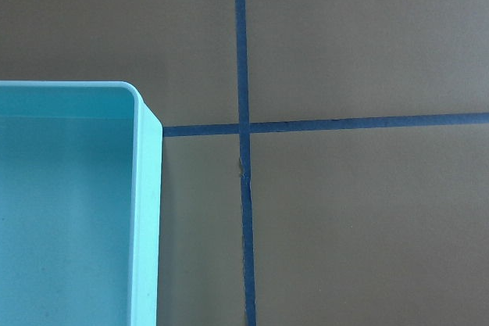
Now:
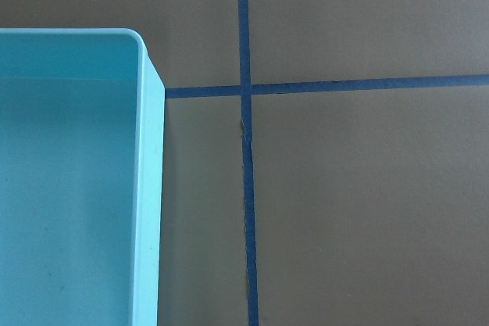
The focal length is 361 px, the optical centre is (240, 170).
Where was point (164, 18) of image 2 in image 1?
[162, 55]
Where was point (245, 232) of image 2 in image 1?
[244, 272]
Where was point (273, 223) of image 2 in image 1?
[272, 263]
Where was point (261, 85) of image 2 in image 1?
[260, 123]
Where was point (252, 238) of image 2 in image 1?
[251, 278]
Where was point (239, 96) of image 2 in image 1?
[238, 134]
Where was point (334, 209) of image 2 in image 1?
[334, 249]
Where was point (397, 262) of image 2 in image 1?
[397, 303]
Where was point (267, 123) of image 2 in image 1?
[266, 161]
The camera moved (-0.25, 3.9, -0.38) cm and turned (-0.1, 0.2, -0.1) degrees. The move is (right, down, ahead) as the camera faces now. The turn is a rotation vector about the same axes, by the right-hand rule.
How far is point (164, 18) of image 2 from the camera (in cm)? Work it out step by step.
Same point in image 1: (162, 55)
Lens distortion: small
Corrected for the turn = (162, 55) rotated by (0.1, -0.2, 0.1) degrees = (161, 54)
Shift in y = 54 - 18 = 36 px
Pixels from centre = 54 - 170 = -116 px
Depth = (focal length · move down - pixels from centre · move ahead) / shift = (361 · 3.9 - (-116) · (-0.38)) / 36 = (1407.9 - 44.08) / 36 = 1363.82 / 36 = 37.9 cm
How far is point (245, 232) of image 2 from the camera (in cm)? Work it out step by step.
Same point in image 1: (244, 272)
Lens distortion: small
Corrected for the turn = (244, 272) rotated by (0.1, -0.2, 0.1) degrees = (243, 271)
Shift in y = 271 - 232 = 39 px
Pixels from centre = 271 - 170 = 101 px
Depth = (focal length · move down - pixels from centre · move ahead) / shift = (361 · 3.9 - 101 · (-0.38)) / 39 = (1407.9 - (-38.38)) / 39 = 1446.28 / 39 = 37.1 cm
